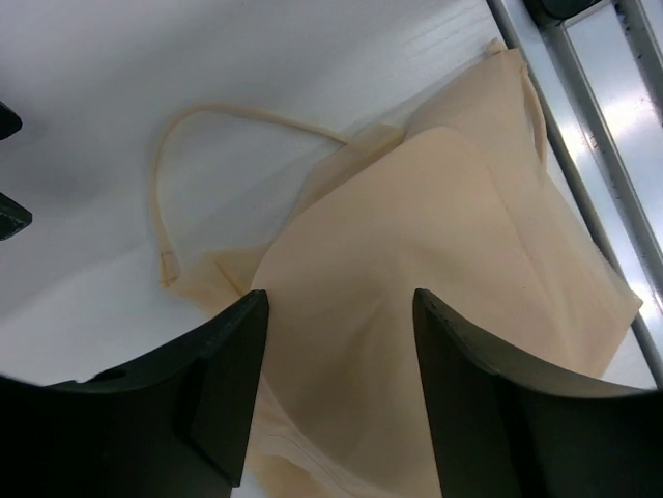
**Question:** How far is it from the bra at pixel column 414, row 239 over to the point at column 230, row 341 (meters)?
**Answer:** 0.084 m

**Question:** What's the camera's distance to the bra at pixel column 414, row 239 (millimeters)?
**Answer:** 157 mm

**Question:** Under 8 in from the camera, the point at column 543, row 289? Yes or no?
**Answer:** Yes

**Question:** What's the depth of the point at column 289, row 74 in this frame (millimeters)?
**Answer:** 175 mm

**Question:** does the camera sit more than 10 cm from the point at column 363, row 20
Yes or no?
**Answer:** Yes

